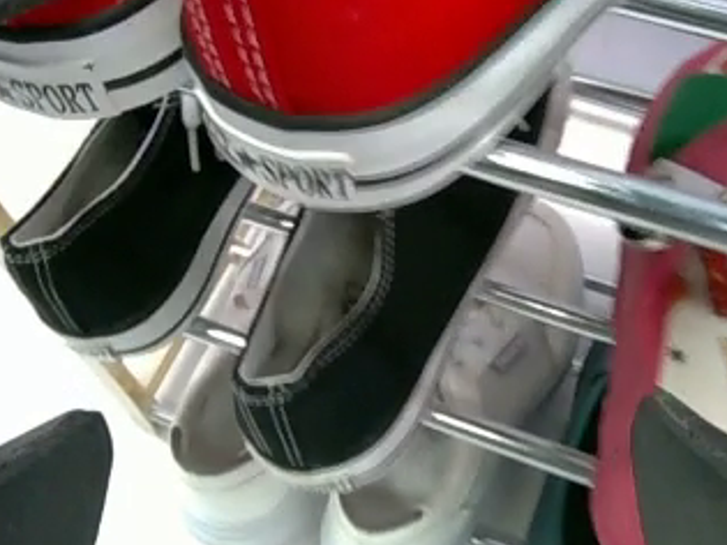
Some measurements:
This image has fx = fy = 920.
What's the camera's distance to the pink flip-flops at (672, 301)? Measure in centimeters.
=> 30.5 centimetres or so.
What distance is pixel (441, 493) from the camera at? Measure in centimeters.
=> It's about 41.1 centimetres away.
Estimate how far from the lens pixel (218, 264) is. Measure in centimeters.
=> Looks like 36.4 centimetres.
Is the distance from the camera to the black sneakers at (118, 243) smaller than the distance from the camera to pixel (331, 84)?
=> No
Can you tell me which is farther away, pixel (5, 342) or pixel (686, 266)?
=> The farther one is pixel (5, 342).
What's the depth to pixel (160, 379)? Measure in centimeters.
=> Estimated at 53.4 centimetres.
Calculate the distance from the black sneakers at (118, 243) to the pink flip-flops at (672, 301). Measure in centimeters.
=> About 19.1 centimetres.
